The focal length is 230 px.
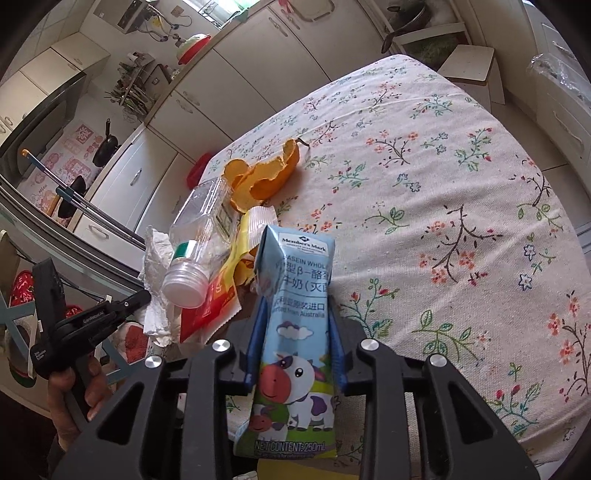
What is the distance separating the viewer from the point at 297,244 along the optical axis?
0.12 meters

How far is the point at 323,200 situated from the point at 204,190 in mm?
137

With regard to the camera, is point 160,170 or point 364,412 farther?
point 160,170

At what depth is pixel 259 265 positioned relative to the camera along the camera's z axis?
0.13 m

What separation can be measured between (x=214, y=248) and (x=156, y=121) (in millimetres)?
1561

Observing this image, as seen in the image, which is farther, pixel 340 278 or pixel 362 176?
pixel 362 176

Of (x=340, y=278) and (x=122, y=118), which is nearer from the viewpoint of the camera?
(x=340, y=278)

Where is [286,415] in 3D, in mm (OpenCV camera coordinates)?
(-4, 64, 69)

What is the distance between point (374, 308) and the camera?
5.00 inches

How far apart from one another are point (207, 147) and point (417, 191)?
5.148 feet

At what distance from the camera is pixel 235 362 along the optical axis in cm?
7.4

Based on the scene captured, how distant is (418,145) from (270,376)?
7.87 inches

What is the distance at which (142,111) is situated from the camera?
4.480ft

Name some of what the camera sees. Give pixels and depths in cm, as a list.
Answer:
- bottle (200, 240): 18.8 cm
- blue milk carton (296, 332): 9.3 cm

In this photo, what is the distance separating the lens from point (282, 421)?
0.220 ft

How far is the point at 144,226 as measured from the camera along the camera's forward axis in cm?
110.4

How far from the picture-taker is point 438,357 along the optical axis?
65mm

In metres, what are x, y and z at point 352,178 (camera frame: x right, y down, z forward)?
(0.051, -0.062, 0.194)
